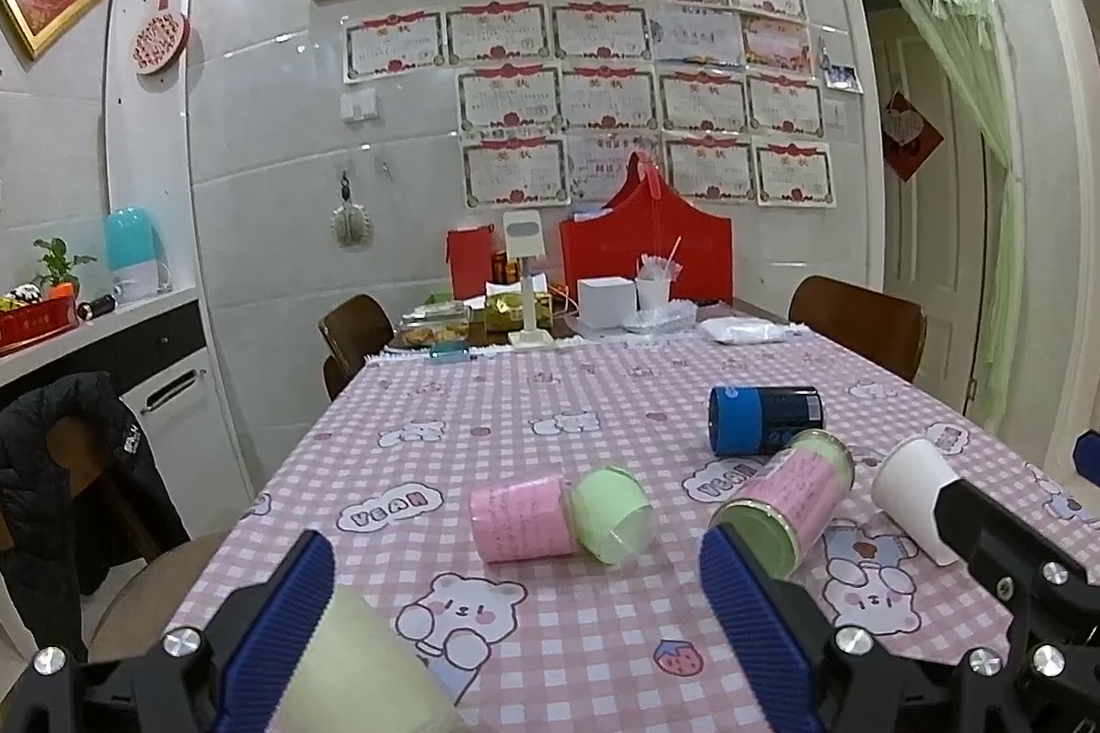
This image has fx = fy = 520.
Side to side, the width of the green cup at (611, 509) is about 5 centimetres.
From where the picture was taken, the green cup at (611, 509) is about 33 centimetres away.
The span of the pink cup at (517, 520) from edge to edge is 6 centimetres.
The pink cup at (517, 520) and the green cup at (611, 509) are 6 centimetres apart.
